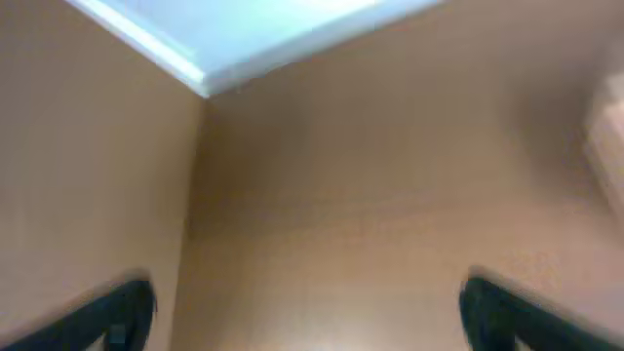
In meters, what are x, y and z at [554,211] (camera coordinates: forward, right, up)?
(0.364, 0.280, -0.041)

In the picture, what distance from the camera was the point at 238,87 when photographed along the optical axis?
2.292 feet

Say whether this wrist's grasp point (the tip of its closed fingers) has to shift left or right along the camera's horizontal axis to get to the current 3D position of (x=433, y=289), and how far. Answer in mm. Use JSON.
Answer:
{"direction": "right", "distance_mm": 155}

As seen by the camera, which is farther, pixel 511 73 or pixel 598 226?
pixel 511 73

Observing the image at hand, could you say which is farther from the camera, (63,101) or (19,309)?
(63,101)

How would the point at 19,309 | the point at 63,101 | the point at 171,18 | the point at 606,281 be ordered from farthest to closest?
the point at 171,18 > the point at 63,101 > the point at 19,309 > the point at 606,281

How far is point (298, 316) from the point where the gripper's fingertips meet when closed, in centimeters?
42.8

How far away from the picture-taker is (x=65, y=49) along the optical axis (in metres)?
0.536

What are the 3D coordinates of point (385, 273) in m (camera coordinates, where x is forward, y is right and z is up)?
(0.438, 0.100, -0.135)

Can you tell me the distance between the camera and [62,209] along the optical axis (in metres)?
0.484

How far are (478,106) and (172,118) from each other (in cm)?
60.2

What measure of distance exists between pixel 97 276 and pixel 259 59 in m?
0.510

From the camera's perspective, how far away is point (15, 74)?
1.532 ft

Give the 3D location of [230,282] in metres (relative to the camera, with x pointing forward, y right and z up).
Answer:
(0.564, -0.147, -0.189)

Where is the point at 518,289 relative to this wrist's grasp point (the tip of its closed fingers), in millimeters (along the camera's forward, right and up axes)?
(266, 237, -96)

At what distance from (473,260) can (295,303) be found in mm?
264

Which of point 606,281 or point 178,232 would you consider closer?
point 606,281

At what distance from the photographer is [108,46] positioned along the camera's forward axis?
1.982 feet

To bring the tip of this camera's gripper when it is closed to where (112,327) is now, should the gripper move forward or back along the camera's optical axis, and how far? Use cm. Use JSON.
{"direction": "back", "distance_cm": 1.9}

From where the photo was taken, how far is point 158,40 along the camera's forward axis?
0.702 m

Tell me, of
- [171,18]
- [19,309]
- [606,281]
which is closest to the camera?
[606,281]

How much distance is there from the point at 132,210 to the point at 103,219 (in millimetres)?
51

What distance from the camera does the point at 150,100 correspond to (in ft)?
2.166

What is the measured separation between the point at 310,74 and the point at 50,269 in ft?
1.720

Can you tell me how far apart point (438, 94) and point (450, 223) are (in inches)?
7.62

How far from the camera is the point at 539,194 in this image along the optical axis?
0.375 meters

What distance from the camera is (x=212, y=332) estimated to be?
0.553 m
